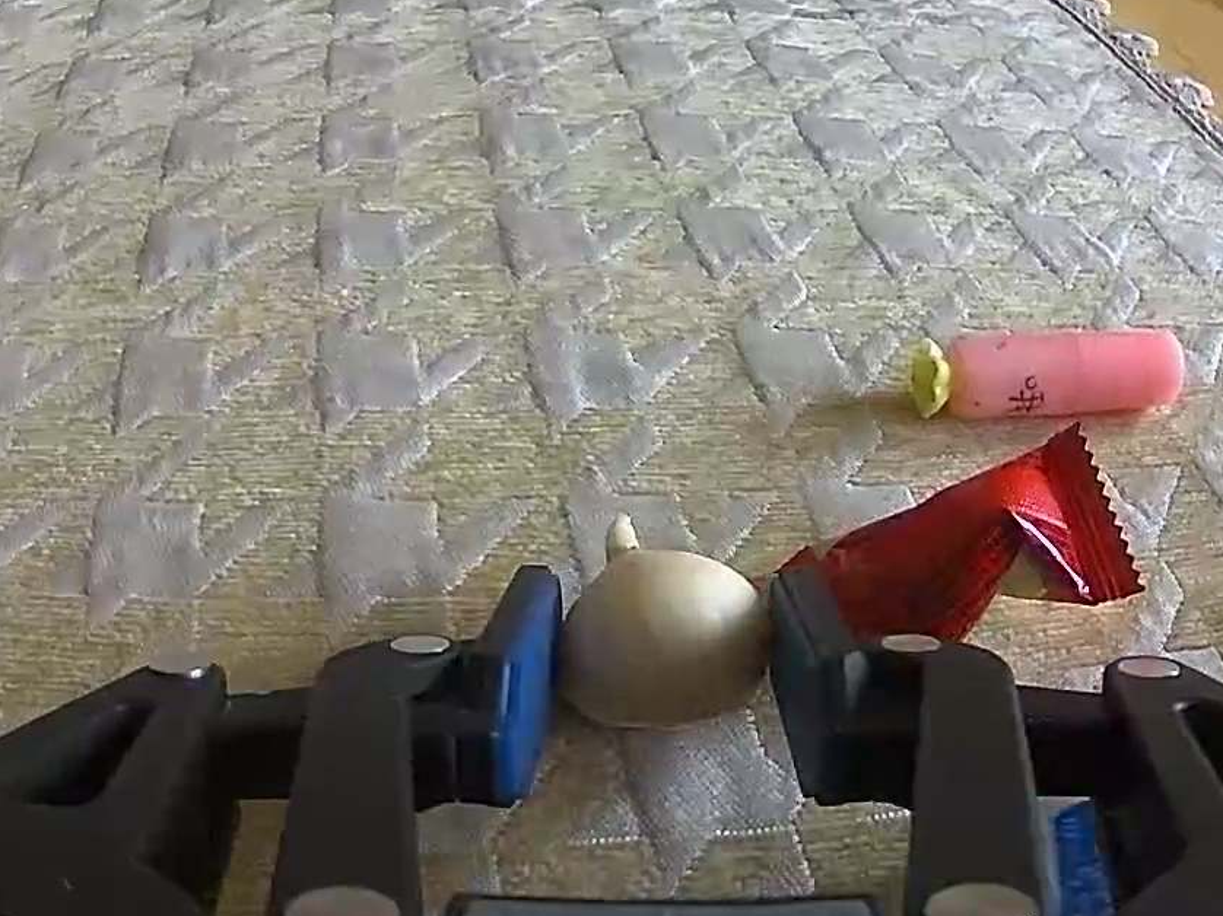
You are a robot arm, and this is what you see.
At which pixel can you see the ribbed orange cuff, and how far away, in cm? I can't spot any ribbed orange cuff.
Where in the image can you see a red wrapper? (966,550)
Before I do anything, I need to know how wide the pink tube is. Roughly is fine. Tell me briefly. The physical width of the pink tube comes out to 2 cm.
